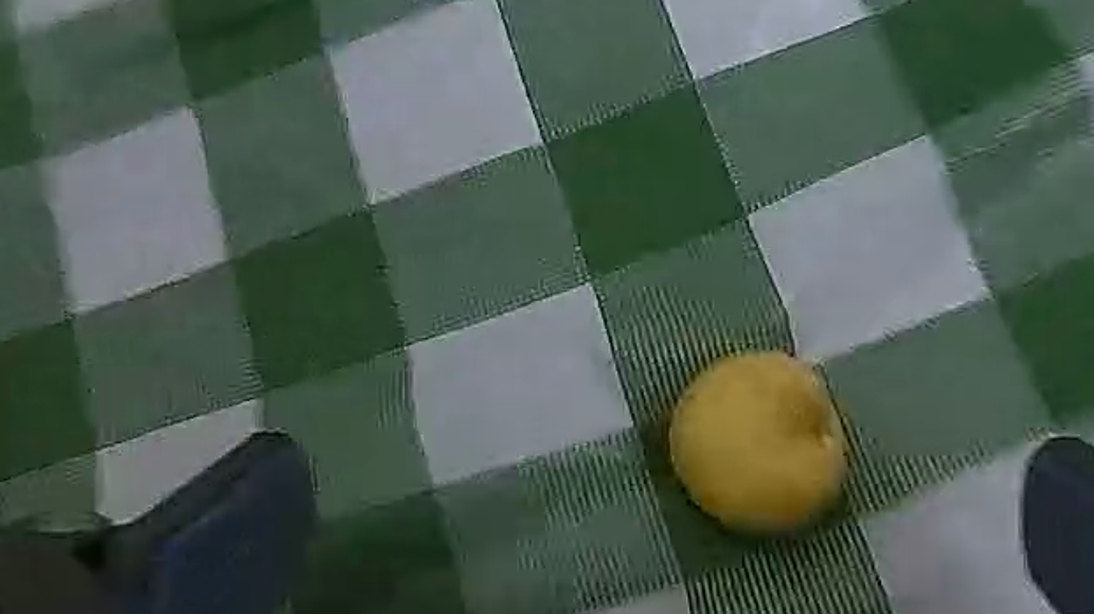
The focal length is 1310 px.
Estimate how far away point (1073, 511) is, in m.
0.125
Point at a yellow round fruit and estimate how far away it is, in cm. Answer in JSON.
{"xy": [758, 444], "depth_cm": 18.1}
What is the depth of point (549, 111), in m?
0.224
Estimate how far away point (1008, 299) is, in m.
0.199
